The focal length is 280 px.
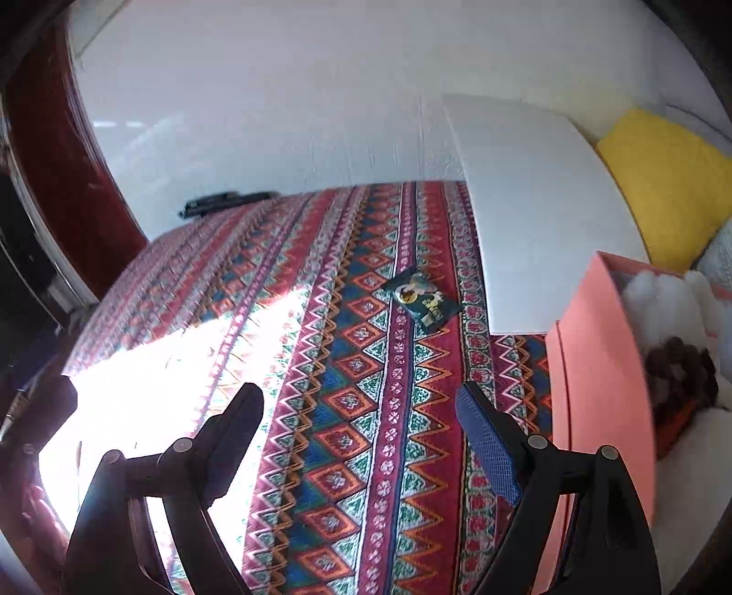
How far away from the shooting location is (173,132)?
1.753 feet

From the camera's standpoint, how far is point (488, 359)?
0.826ft

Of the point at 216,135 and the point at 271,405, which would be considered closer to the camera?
the point at 271,405

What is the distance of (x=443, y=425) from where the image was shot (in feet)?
0.727

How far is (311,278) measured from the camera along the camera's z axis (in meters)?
0.382

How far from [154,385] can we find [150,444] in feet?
0.300

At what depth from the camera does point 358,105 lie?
496mm

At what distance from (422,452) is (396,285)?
192 mm

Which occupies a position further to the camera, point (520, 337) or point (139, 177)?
point (139, 177)

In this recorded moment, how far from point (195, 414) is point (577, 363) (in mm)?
389

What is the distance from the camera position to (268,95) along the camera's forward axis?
48.1cm

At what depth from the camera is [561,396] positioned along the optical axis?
0.192m

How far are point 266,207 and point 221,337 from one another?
1.205 feet

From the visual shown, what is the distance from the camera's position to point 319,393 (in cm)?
26.7

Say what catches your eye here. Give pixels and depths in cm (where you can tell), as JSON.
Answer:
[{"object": "small dark packet", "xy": [422, 298], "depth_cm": 31.5}, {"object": "white board", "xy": [540, 220]}, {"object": "pink box", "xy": [604, 366]}, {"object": "patterned cloth", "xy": [348, 412], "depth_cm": 24.8}]

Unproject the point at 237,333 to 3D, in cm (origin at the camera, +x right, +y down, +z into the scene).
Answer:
(-16.0, 3.0, 34.5)

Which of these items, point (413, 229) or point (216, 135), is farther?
point (216, 135)

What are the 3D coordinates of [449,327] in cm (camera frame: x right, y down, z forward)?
(9.3, 1.8, 28.5)
